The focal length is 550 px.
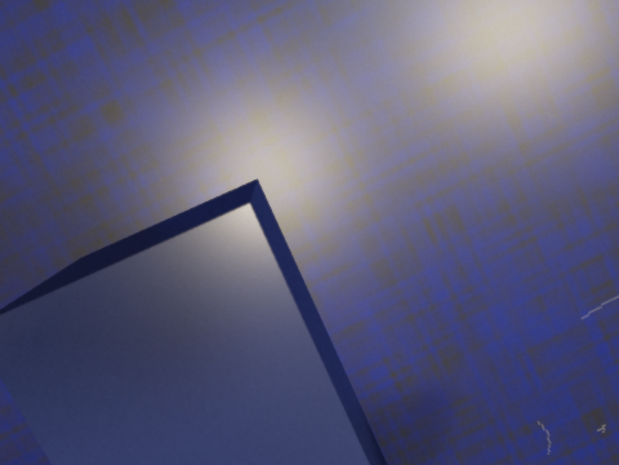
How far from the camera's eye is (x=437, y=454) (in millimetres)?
130

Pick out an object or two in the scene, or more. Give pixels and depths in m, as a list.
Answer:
- block (182, 350): 0.076 m

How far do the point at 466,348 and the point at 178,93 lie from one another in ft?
0.273

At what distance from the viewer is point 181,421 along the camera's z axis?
0.256ft

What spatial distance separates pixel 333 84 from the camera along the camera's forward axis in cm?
11.4

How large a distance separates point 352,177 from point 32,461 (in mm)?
96

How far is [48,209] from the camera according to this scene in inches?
4.49

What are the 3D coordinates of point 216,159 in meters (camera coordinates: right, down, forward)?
(-0.019, -0.015, 0.115)

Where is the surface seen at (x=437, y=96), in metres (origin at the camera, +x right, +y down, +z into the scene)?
(0.027, -0.028, 0.116)

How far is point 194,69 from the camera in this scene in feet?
0.365

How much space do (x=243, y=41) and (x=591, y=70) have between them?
7.2 cm

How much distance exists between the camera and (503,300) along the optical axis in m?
0.124

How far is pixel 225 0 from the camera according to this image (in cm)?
10.9

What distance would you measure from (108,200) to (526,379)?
10.1 centimetres

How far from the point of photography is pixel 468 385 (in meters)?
0.127
